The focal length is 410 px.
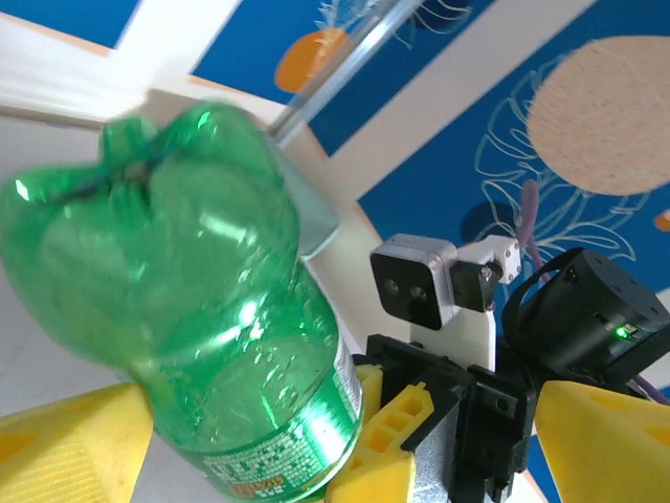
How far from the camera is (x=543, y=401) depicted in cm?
9.2

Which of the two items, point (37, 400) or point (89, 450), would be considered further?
point (37, 400)

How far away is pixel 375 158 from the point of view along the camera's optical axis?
82.3 centimetres

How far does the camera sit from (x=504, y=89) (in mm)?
688

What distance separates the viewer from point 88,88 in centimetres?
58.3

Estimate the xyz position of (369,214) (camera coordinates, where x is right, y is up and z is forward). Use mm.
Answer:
(68, 75, 841)

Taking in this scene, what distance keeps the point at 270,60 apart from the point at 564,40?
0.483 meters

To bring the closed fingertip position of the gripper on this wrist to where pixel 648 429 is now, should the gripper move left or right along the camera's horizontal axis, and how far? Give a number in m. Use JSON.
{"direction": "right", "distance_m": 0.051}

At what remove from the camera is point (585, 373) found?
23.5cm

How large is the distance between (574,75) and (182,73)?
24.21 inches

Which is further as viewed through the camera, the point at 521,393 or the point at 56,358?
the point at 56,358

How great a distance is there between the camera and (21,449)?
0.068 meters

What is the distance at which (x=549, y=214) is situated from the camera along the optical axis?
0.673 m

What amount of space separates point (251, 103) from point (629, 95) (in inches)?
25.03

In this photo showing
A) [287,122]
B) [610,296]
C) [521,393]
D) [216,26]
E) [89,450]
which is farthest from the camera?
[287,122]

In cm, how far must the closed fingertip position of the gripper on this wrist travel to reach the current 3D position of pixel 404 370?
14.1

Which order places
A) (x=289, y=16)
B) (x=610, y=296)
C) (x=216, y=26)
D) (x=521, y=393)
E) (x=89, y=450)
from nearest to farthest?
(x=89, y=450) < (x=521, y=393) < (x=610, y=296) < (x=216, y=26) < (x=289, y=16)

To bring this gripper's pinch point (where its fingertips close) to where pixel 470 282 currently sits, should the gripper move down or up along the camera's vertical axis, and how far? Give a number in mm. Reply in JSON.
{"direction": "up", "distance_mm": 20}

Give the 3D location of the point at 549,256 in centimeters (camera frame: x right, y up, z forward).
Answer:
(35.4, -0.9, 67.8)

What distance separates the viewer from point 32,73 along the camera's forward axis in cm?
52.3

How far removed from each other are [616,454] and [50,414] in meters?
0.100

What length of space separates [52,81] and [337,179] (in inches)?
20.04

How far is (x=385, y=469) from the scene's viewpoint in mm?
155

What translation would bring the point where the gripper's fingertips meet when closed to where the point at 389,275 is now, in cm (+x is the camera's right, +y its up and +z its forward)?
(2.7, 2.2, 12.5)

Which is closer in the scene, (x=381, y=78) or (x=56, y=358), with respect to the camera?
(x=56, y=358)

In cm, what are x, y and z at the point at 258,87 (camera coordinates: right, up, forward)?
(-14.7, 30.9, 77.6)

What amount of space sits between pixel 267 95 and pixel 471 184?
1.409 feet
